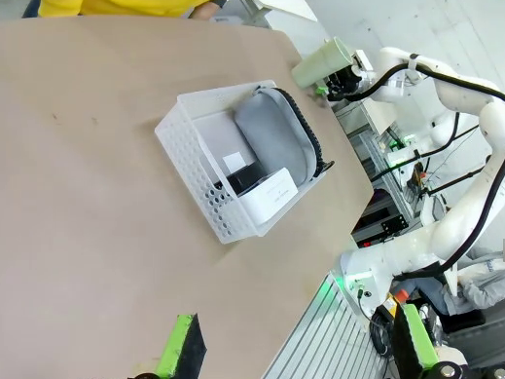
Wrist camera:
(1) Is the grey pouch less wide than 9 in?
Solution: Yep.
(2) left or right: which way does the white perforated basket at pixel (180, 137) go to reach the grey pouch?
Solution: right
